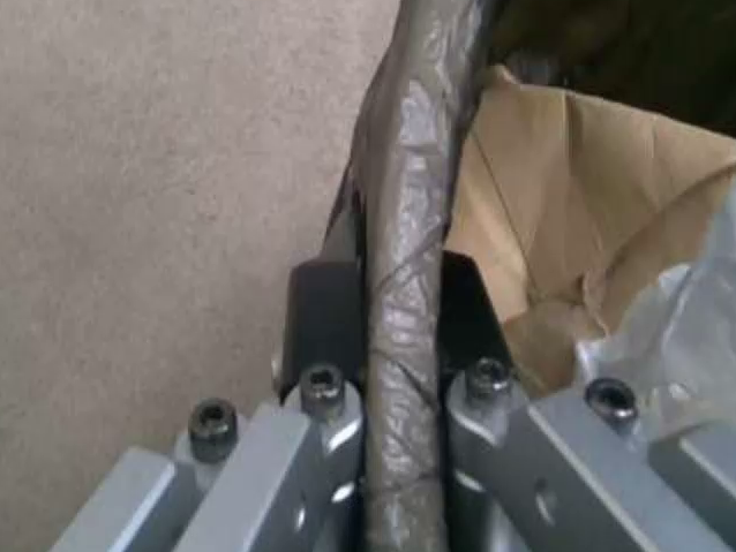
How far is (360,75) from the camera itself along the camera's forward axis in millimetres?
448

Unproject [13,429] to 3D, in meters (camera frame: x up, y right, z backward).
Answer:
(-0.076, -0.233, -0.357)

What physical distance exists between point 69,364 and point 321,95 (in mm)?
235

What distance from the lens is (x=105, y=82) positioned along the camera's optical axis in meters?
0.422

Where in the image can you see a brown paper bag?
(569,198)

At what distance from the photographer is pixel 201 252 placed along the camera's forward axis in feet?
1.299

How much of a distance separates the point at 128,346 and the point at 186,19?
0.207 metres

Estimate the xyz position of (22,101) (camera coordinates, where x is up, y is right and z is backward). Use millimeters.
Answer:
(101, -268, -410)

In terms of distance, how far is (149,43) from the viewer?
435mm

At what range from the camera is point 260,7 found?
0.455 m

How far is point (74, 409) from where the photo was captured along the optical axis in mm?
364

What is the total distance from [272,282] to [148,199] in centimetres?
10.4

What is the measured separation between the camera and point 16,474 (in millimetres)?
352

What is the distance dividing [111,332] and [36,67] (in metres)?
0.180

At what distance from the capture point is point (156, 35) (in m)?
0.437
